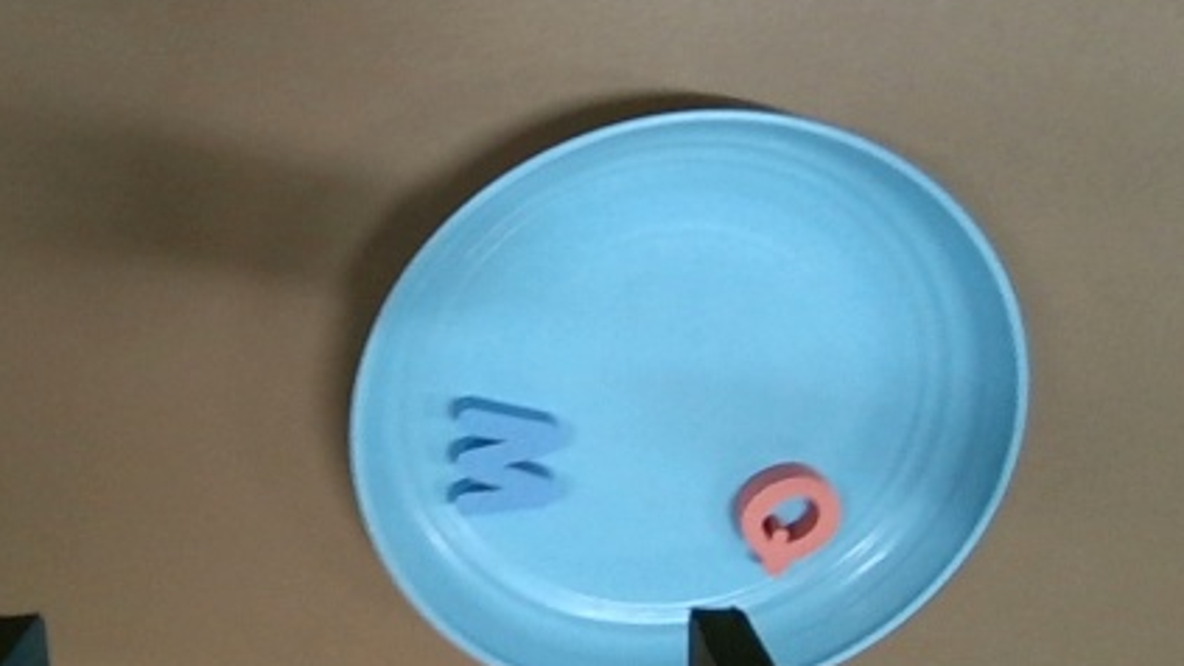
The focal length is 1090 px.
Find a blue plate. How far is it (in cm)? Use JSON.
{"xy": [720, 309], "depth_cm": 32.3}
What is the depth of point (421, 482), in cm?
33.4
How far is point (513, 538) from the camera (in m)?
0.345
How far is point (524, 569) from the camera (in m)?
0.348
